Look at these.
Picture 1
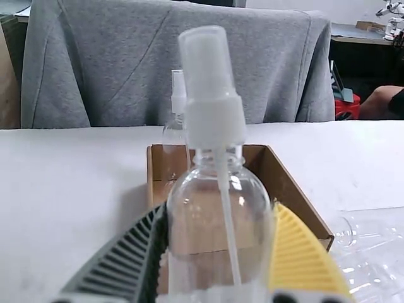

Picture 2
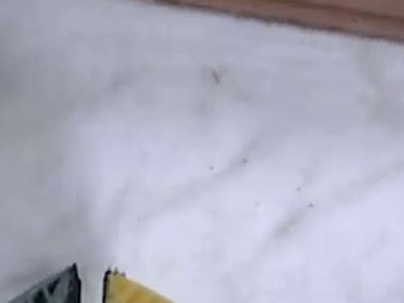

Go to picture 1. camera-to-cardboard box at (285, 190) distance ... 33.0 cm
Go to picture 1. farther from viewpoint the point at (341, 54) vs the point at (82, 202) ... the point at (341, 54)
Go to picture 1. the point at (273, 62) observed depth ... 48.4 cm
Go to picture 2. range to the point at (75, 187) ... 12.9 cm
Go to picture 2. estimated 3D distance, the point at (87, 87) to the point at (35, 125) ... 1.3 cm
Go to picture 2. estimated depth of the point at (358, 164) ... 14.2 cm
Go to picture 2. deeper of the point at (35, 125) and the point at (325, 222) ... the point at (325, 222)
